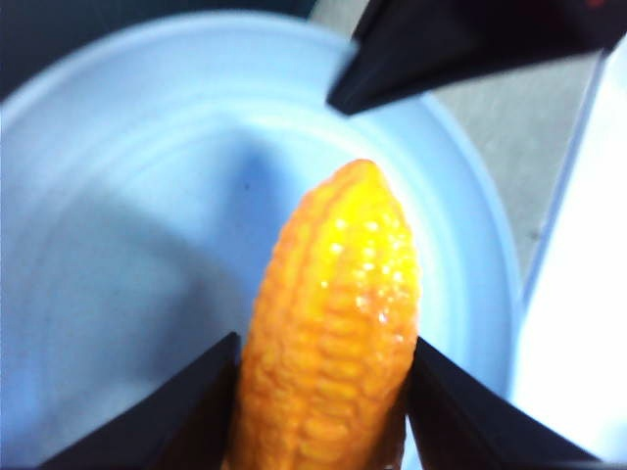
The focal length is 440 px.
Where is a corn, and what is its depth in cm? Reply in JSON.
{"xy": [327, 356], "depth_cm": 9.7}
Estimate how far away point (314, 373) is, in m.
0.097
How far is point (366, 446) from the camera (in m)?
0.099
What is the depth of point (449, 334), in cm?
20.7
